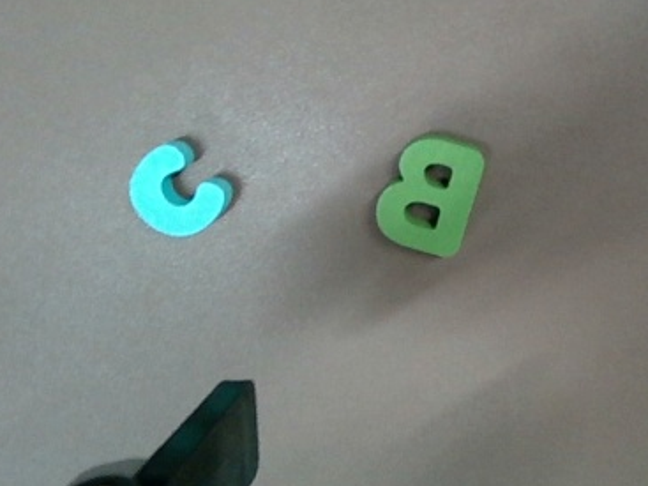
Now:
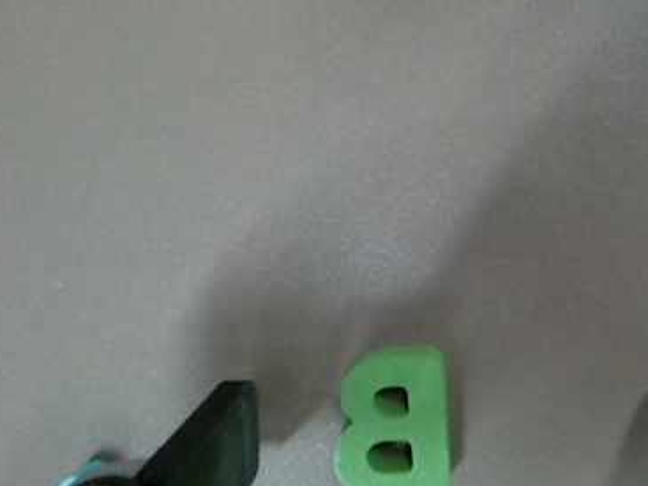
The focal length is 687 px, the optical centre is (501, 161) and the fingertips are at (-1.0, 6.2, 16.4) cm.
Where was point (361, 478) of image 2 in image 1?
[394, 222]
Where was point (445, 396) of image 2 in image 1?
[479, 186]
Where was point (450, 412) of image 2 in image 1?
[478, 198]
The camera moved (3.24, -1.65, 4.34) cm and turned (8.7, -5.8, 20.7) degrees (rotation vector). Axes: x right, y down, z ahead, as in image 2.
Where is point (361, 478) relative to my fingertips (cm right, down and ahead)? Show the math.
Match in image 1: (394, 222)
Lens distortion: small
Corrected for the turn = (394, 222) rotated by (-8.7, 5.8, -20.7) degrees = (509, 349)
Parallax in x = 509 - 361 = 148 px
Pixels from centre = 509 - 501 = 8 px
Depth = (focal length * move right - pixels from centre * move ahead) / parallax = (687 * 3.24 - 8 * 4.34) / 148 = (2225.88 - 34.72) / 148 = 2191.16 / 148 = 14.8 cm
Right of the camera = (x - centre x) * depth / focal length = (361 - 501) * 14.8 / 687 = -3.0 cm
Down from the camera = (y - centre y) * depth / focal length = (478 - 161) * 14.8 / 687 = 6.8 cm
Offset = (right, down, depth) - fingertips = (-3.0, 6.8, 14.8) - (-1.0, 6.2, 16.4) = (-2.0, 0.6, -1.6) cm
Between the fingers? maybe
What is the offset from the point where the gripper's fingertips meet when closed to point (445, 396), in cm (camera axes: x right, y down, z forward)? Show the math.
Match in image 1: (479, 186)
Lens distortion: small
Corrected for the turn = (479, 186) rotated by (-8.7, 5.8, -20.7) degrees = (577, 284)
Parallax in x = 577 - 445 = 132 px
Pixels from centre = 577 - 501 = 76 px
Depth = (focal length * move right - pixels from centre * move ahead) / parallax = (687 * 3.24 - 76 * 4.34) / 132 = (2225.88 - 329.84) / 132 = 1896.04 / 132 = 14.4 cm
Right of the camera = (x - centre x) * depth / focal length = (445 - 501) * 14.4 / 687 = -1.2 cm
Down from the camera = (y - centre y) * depth / focal length = (396 - 161) * 14.4 / 687 = 4.9 cm
Offset = (right, down, depth) - fingertips = (-1.2, 4.9, 14.4) - (-1.0, 6.2, 16.4) = (-0.2, -1.3, -2.0) cm
Between the fingers? maybe
